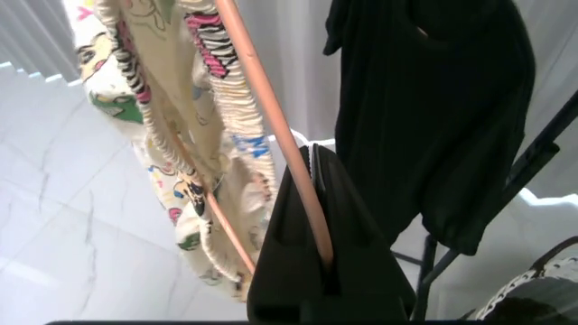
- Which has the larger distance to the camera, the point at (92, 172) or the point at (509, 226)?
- The point at (92, 172).
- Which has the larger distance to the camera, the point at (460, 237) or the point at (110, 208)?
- The point at (110, 208).
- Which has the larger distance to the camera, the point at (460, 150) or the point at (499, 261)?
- The point at (499, 261).
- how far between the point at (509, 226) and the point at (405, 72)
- 41.6 inches.
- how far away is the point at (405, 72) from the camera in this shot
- 16.4 inches.
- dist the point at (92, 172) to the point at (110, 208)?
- 10.5 inches.
